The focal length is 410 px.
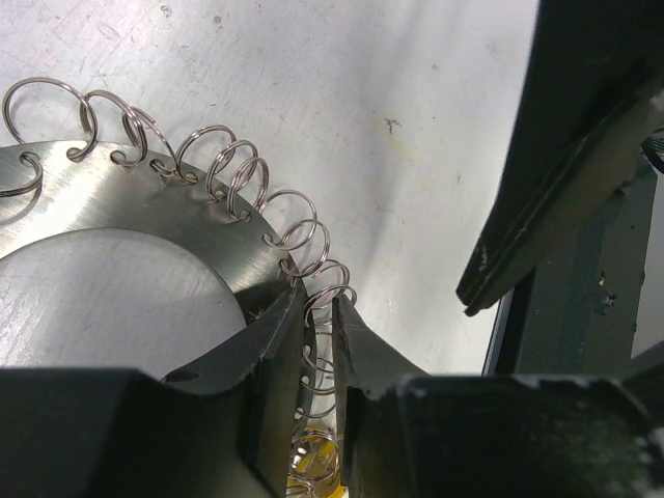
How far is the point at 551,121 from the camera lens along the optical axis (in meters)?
0.075

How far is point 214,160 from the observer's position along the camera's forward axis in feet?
0.474

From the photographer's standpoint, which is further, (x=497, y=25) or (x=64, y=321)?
(x=497, y=25)

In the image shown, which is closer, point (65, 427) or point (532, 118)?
point (65, 427)

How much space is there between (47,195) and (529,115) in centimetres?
12.8

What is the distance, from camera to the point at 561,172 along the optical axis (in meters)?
0.078

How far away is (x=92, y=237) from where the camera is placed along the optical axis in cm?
12.4

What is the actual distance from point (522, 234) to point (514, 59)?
0.660ft

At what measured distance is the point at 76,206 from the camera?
122mm

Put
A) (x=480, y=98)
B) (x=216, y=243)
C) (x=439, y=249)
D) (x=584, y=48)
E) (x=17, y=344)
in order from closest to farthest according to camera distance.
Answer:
(x=584, y=48)
(x=17, y=344)
(x=216, y=243)
(x=439, y=249)
(x=480, y=98)

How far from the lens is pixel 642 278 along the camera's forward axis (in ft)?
1.056

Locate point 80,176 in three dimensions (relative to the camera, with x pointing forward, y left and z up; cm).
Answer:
(12.3, 7.6, 2.3)

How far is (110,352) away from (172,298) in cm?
2.4

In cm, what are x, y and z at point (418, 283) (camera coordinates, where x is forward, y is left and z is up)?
(19.5, -4.2, -1.4)

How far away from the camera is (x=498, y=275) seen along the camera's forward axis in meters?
0.106

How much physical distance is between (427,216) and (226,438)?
0.542 ft

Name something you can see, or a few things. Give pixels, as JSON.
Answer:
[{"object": "keyring", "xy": [170, 148]}]

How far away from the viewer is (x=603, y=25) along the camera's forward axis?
2.35 inches
